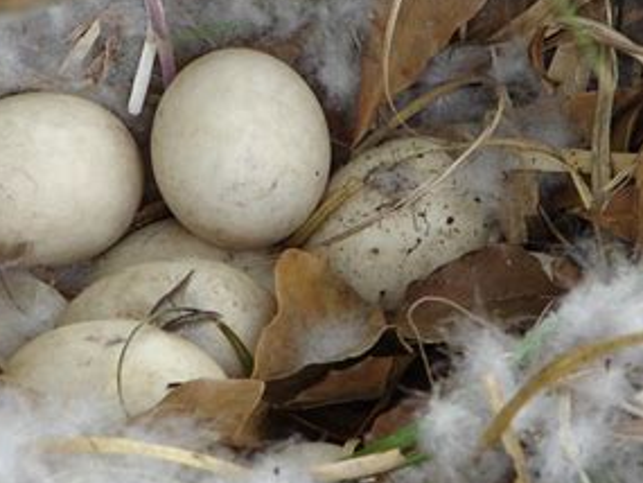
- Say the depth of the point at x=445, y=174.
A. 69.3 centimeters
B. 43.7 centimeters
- A.
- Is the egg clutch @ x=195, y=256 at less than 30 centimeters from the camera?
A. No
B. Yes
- A.
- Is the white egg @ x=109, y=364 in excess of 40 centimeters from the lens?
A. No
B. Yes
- B.
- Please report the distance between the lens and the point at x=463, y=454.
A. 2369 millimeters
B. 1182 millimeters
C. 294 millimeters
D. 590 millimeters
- D.
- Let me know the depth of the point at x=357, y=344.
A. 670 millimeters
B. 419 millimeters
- A.
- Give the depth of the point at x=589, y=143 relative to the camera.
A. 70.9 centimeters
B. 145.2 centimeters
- A.
